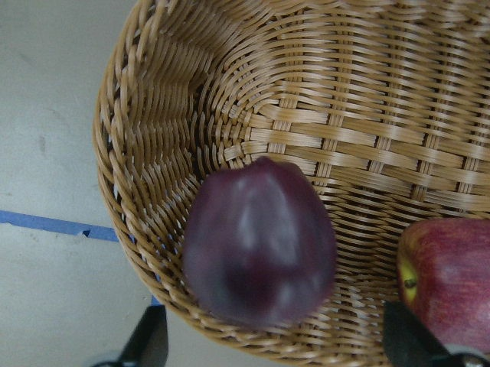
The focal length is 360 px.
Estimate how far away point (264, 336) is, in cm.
20.4
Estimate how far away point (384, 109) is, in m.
0.226
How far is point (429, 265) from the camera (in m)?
0.195
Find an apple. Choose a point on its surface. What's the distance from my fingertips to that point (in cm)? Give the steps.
Where the fingertips would meet: at (272, 311), depth ≈ 16.0 cm
Apple: at (259, 251), depth ≈ 17.0 cm
Forward = object depth − fingertip depth = 17.0 − 16.0 = 1.0 cm
Right of the fingertips ≈ -0.6 cm
Down from the fingertips ≈ -2.5 cm
Distance = √(forward² + right² + down²) = √(1.0² + (-0.6)² + (-2.5)²) = 2.8 cm
